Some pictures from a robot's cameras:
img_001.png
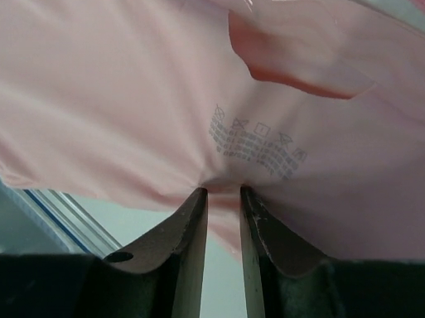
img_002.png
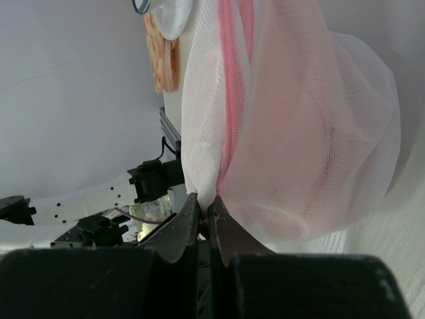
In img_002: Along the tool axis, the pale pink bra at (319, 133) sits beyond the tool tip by 0.023 metres.
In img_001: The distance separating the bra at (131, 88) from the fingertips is 0.061 metres.
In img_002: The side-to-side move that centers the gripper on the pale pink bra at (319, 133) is 0.062 metres right.
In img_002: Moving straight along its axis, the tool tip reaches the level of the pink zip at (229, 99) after 0.009 metres.
